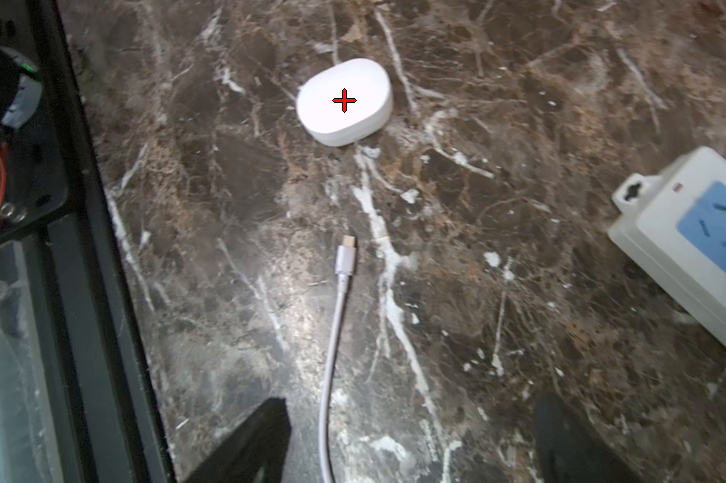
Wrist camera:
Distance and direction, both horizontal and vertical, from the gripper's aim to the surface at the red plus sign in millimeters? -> 42 to the left and 67 up
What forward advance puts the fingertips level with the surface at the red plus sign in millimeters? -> 145
